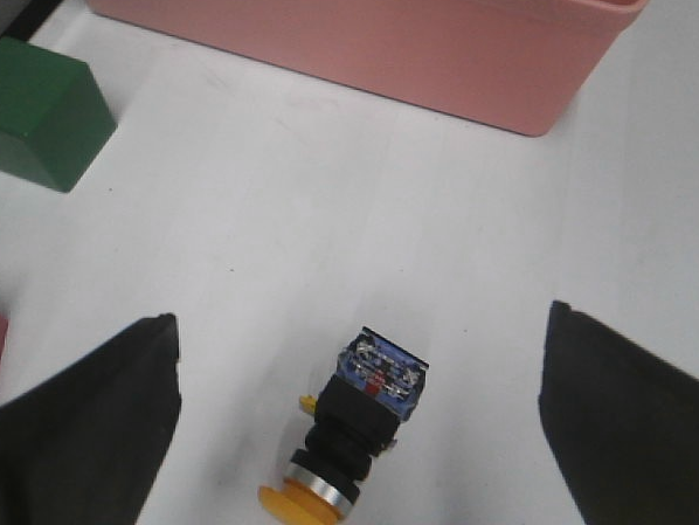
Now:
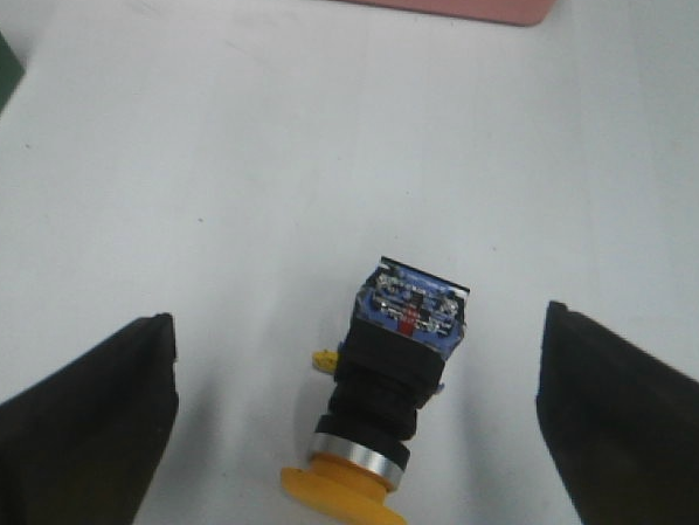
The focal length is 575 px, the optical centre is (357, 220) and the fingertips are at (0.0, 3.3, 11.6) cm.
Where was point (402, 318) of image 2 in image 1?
[370, 381]
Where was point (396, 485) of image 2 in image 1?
[346, 515]
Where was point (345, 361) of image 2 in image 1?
[320, 409]
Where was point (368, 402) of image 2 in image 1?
[333, 446]
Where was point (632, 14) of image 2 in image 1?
[629, 136]
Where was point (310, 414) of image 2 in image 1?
[291, 445]
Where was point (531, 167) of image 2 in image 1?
[509, 261]
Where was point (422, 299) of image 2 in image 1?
[389, 368]
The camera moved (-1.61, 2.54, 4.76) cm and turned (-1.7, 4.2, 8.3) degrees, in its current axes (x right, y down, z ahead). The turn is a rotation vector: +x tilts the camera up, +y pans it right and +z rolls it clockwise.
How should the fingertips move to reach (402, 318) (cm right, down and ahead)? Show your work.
In image 1: (370, 381)
Lens distortion: small
With the camera's turn undone = (370, 381) rotated by (1.7, -4.2, -8.3) degrees = (350, 362)
Shift in x = 350 - 402 = -52 px
Pixels from centre = 350 - 357 = -7 px
Depth = (focal length * move right - pixels from centre * move ahead) / shift = (575 * (-1.61) - (-7) * 4.76) / (-52) = (-925.75 - (-33.32)) / (-52) = -892.43 / (-52) = 17.2 cm
Right of the camera = (x - centre x) * depth / focal length = (402 - 357) * 17.2 / 575 = 1.3 cm
Down from the camera = (y - centre y) * depth / focal length = (318 - 220) * 17.2 / 575 = 2.9 cm
From the fingertips = (right, down, depth) - fingertips = (1.3, 2.9, 17.2) - (0.0, 3.3, 11.6) = (1.3, -0.4, 5.6) cm
Between the fingers? no
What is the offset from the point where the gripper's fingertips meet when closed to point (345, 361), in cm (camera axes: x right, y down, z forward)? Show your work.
In image 1: (320, 409)
Lens distortion: small
With the camera's turn undone = (320, 409) rotated by (1.7, -4.2, -8.3) degrees = (305, 398)
Shift in x = 305 - 345 = -40 px
Pixels from centre = 305 - 357 = -52 px
Depth = (focal length * move right - pixels from centre * move ahead) / shift = (575 * (-1.61) - (-52) * 4.76) / (-40) = (-925.75 - (-247.52)) / (-40) = -678.23 / (-40) = 17.0 cm
Right of the camera = (x - centre x) * depth / focal length = (345 - 357) * 17.0 / 575 = -0.4 cm
Down from the camera = (y - centre y) * depth / focal length = (361 - 220) * 17.0 / 575 = 4.2 cm
From the fingertips = (right, down, depth) - fingertips = (-0.4, 4.2, 17.0) - (0.0, 3.3, 11.6) = (-0.4, 0.9, 5.4) cm
Between the fingers? no
